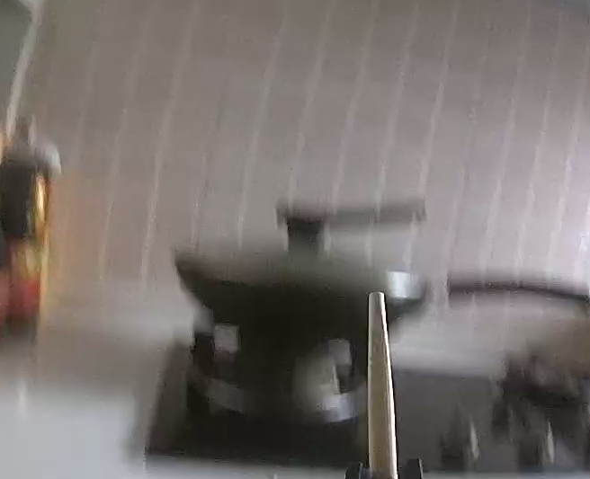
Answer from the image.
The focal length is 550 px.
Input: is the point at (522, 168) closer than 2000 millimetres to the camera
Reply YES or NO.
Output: YES
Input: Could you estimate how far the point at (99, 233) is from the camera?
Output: About 889 millimetres
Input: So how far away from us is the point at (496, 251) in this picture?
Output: About 991 millimetres
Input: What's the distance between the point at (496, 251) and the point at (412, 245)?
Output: About 169 millimetres
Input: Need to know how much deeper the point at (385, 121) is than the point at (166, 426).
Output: About 452 millimetres
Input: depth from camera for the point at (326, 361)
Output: About 657 millimetres
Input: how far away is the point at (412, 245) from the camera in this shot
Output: About 966 millimetres
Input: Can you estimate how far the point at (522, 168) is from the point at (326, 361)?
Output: About 586 millimetres
